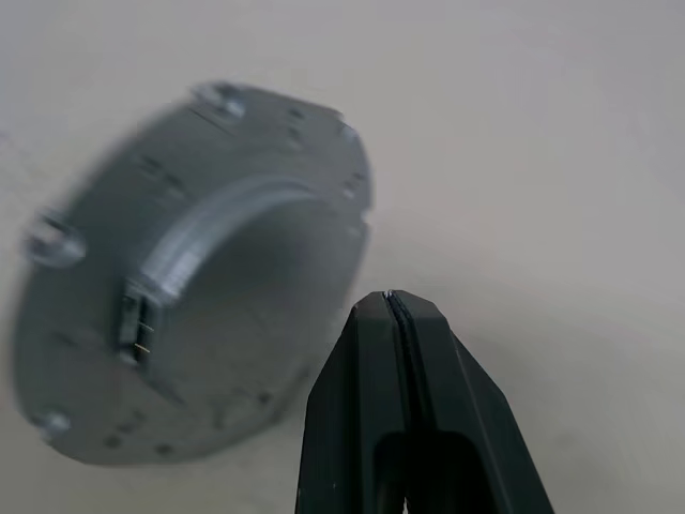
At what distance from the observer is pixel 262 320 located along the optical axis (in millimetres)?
102

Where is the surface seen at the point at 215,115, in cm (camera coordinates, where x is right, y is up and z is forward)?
(-2.2, 2.5, 7.6)

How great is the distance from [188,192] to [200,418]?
0.055 metres

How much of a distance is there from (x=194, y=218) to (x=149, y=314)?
0.021 metres

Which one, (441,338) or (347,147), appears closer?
(441,338)

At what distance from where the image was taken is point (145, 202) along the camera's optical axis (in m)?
0.081

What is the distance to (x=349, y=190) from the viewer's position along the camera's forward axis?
0.119 m

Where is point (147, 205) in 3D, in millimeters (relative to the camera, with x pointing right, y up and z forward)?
(-37, 10, 81)

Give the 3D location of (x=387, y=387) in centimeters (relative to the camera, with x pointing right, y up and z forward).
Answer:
(0.7, -1.9, 6.2)

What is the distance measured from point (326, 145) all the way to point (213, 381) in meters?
0.061

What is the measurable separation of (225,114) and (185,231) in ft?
0.083

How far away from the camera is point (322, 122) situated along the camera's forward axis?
0.314ft

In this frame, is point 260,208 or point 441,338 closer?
point 441,338

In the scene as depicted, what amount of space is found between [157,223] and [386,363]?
5.2 cm

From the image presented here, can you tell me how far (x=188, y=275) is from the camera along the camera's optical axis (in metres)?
0.087

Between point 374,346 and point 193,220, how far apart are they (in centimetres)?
4.6

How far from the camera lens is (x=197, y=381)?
0.312ft

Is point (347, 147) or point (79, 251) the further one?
point (347, 147)

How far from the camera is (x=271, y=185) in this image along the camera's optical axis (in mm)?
91

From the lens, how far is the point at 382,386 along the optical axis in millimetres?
62

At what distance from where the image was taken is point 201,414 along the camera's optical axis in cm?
10.2
